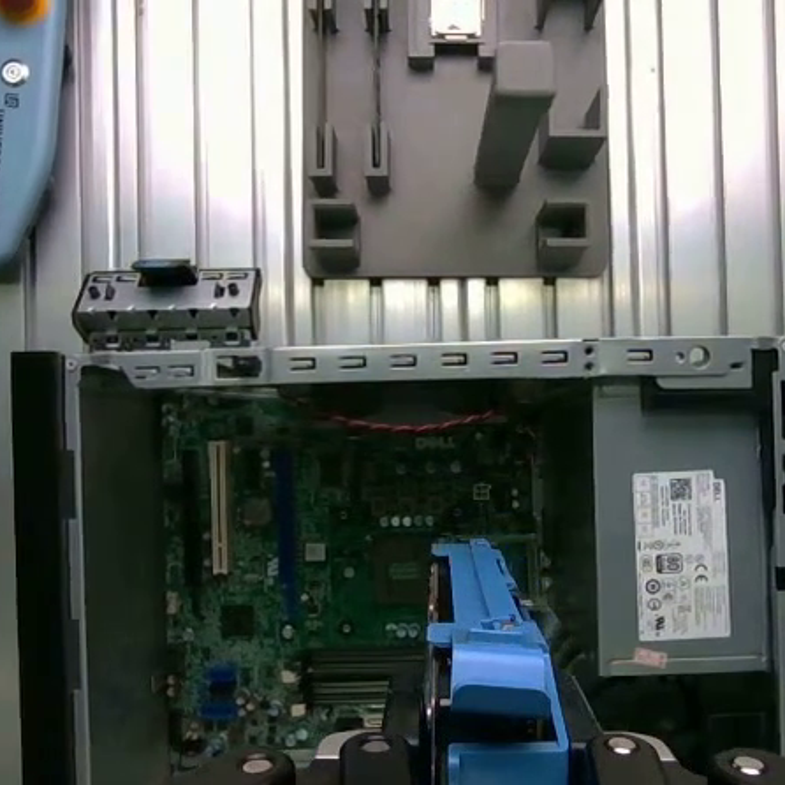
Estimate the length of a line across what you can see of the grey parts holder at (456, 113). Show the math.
True size ≈ 19.5 cm
Edge pixels: (307, 139), (606, 139)
Apparent size = 606 - 307 = 299 px
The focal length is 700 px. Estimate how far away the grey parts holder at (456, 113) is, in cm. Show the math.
Depth = focal length · true size / apparent size = 700 · 19.5 / 299 = 45.7 cm
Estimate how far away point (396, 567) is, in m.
0.458
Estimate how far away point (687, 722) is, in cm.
46.4
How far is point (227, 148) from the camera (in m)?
0.476
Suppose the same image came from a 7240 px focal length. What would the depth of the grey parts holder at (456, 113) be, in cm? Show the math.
Depth = focal length · true size / apparent size = 7240 · 19.5 / 299 = 472.2 cm
